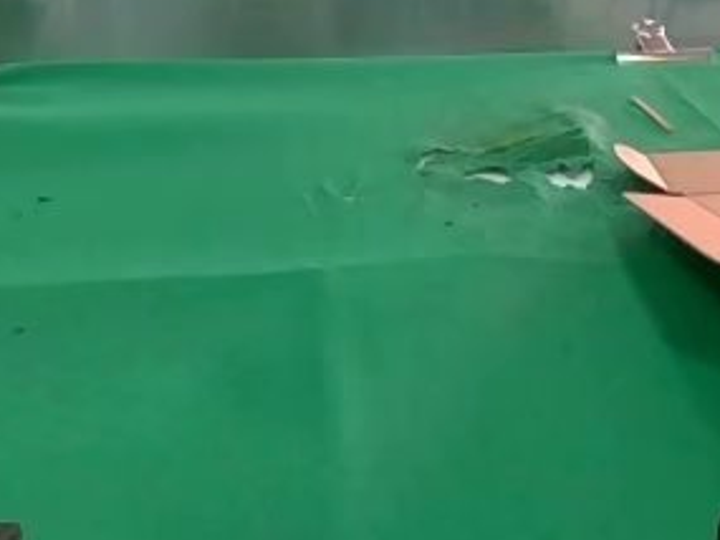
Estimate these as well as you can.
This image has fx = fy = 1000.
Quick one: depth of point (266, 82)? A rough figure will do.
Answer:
76 cm
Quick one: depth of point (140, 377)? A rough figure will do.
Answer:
47 cm
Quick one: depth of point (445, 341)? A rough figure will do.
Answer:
49 cm
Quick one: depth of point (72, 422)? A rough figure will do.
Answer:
45 cm
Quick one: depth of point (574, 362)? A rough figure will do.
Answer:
48 cm
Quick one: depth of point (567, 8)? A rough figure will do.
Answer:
287 cm
